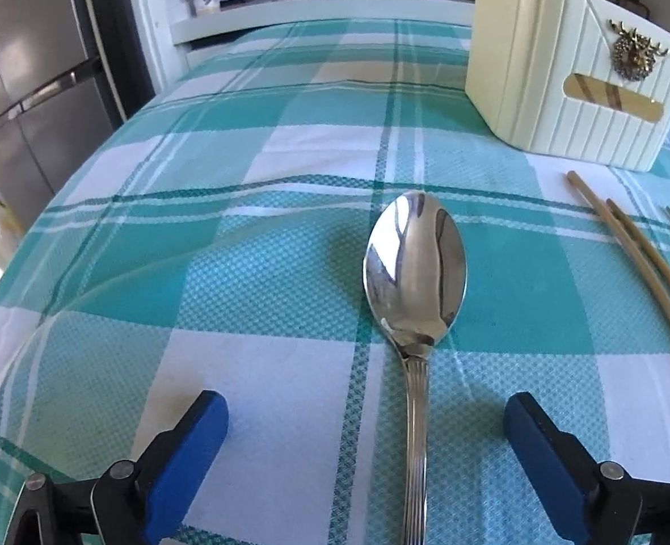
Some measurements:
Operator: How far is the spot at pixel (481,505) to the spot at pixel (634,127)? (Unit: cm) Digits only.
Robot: 26.7
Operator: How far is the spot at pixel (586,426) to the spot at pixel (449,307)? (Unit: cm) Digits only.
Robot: 7.1
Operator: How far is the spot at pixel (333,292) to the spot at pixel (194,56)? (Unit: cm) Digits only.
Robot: 72.9
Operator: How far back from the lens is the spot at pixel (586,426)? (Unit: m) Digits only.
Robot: 0.095
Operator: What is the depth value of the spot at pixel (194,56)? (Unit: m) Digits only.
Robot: 0.605
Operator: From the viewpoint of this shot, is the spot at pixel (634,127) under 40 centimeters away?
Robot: yes
